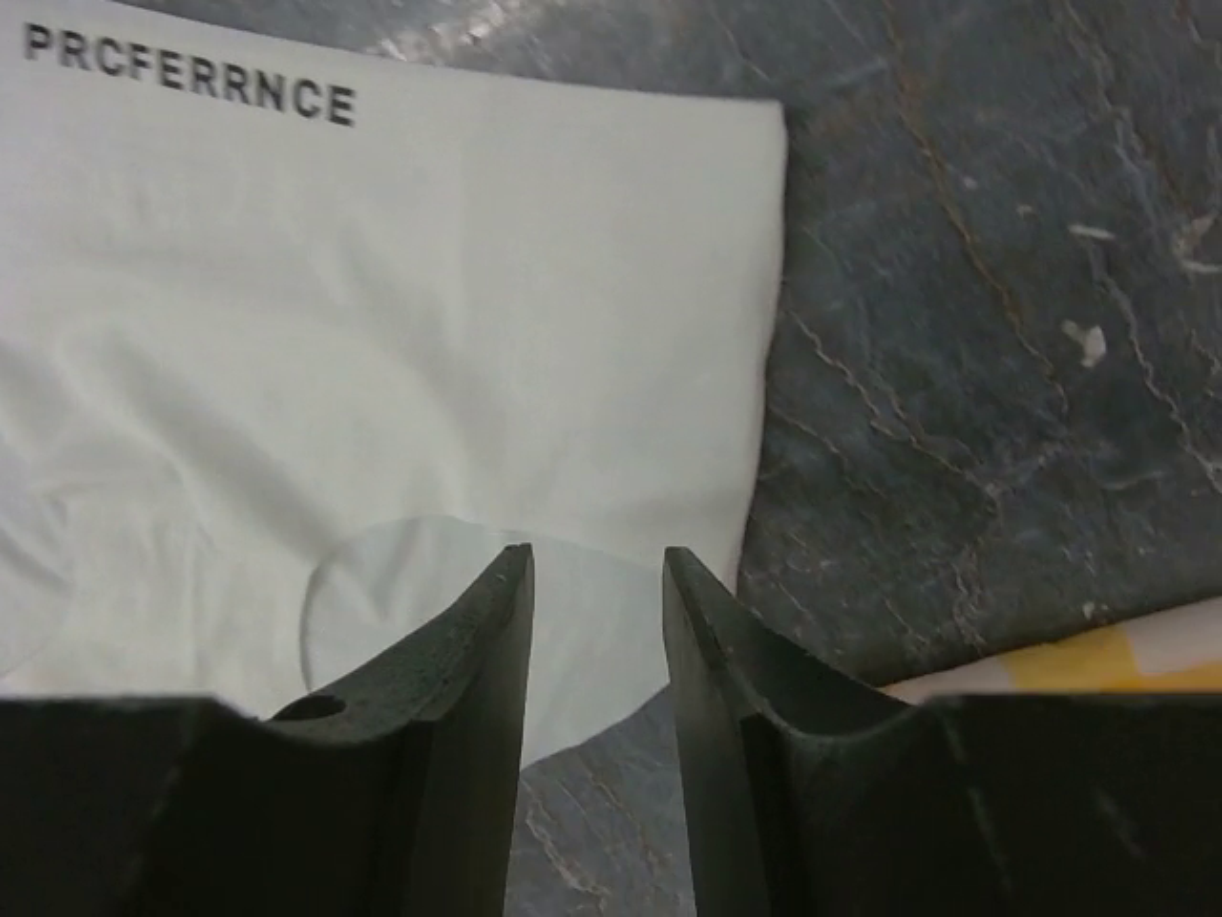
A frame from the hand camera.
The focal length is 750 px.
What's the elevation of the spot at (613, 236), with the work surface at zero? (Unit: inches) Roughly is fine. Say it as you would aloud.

Zero inches

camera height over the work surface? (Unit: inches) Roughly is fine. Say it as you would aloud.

Seven inches

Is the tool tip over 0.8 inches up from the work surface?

Yes

